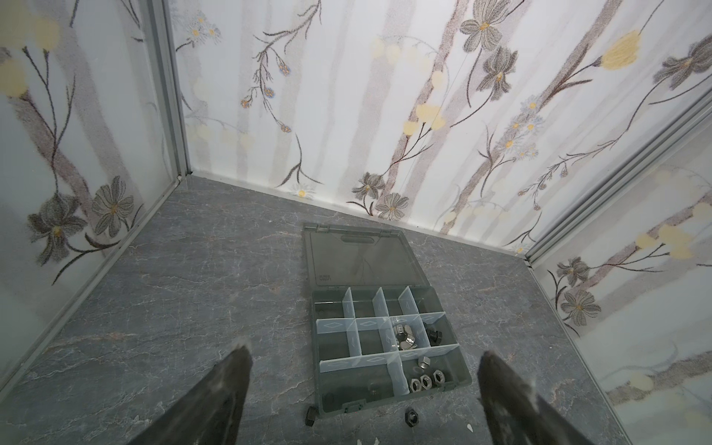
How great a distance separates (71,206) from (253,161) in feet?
1.15

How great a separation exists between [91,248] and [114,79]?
0.28 metres

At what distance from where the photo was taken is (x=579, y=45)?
0.55 meters

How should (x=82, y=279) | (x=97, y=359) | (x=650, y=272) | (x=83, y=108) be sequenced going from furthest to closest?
(x=650, y=272) → (x=82, y=279) → (x=83, y=108) → (x=97, y=359)

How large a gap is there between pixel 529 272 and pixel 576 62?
0.60m

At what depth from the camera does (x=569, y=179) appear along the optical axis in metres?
0.77

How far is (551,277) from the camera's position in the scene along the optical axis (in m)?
0.89

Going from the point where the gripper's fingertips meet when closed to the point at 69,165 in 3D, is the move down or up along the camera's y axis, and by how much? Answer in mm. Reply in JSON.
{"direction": "up", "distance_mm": 128}

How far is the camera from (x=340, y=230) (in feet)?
2.23

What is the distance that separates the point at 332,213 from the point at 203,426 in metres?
0.66

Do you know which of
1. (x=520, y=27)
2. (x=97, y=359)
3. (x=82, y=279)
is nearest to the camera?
(x=97, y=359)

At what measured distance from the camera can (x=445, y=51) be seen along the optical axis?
542 mm

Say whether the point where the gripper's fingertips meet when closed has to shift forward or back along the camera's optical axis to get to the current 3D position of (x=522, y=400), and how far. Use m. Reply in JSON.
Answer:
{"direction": "back", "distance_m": 0.025}

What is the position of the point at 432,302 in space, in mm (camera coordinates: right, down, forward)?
(164, 184, 595)

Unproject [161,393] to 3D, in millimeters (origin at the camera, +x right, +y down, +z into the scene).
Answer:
(-291, 233, 356)

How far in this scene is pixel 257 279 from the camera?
0.52m

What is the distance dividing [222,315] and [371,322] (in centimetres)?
27.9

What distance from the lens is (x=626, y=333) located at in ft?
2.19

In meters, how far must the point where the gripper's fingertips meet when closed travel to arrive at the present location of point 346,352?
0.43

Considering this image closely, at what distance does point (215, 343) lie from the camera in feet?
1.37

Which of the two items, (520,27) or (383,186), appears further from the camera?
(383,186)

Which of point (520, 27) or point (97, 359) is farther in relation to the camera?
point (520, 27)

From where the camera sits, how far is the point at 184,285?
1.511 ft

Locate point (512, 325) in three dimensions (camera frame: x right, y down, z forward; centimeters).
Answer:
(40.0, 26.7, 67.2)

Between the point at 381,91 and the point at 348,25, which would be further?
the point at 381,91

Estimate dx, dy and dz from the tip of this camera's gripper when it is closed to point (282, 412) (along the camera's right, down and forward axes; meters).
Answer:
(-0.128, 0.230, 0.293)

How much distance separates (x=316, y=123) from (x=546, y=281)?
0.94 metres
